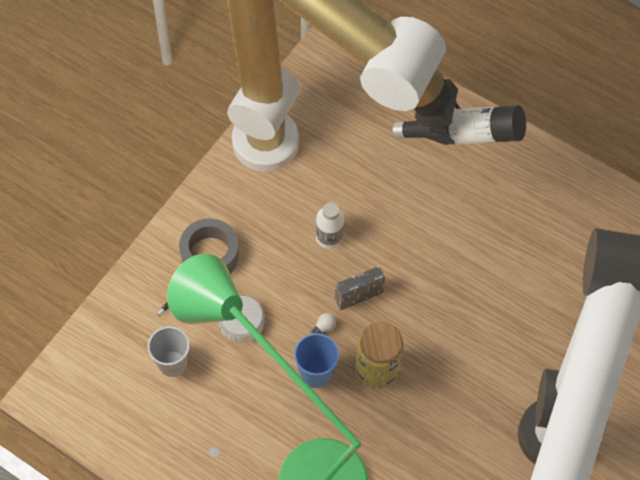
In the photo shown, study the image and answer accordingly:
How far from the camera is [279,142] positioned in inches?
97.36

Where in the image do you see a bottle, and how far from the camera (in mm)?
(329, 226), 2350 mm

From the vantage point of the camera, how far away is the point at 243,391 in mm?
2288

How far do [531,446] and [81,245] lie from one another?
141.7 cm

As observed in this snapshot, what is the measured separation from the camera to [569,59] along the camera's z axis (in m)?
3.475

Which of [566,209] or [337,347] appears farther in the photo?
[566,209]

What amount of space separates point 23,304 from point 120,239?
0.289 meters

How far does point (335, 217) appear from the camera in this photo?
7.669ft

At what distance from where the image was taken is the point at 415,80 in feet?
6.405

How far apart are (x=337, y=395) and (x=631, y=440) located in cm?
53.1

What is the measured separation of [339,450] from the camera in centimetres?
222.3

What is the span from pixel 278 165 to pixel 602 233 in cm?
85.4

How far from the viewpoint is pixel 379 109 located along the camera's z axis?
2.570m

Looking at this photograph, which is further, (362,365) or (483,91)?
(483,91)

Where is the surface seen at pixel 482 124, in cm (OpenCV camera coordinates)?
(27.0, -19.2, 210.6)

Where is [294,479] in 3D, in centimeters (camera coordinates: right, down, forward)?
(-4.4, 41.6, 219.8)

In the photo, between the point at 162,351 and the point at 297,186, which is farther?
the point at 297,186

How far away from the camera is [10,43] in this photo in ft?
11.364
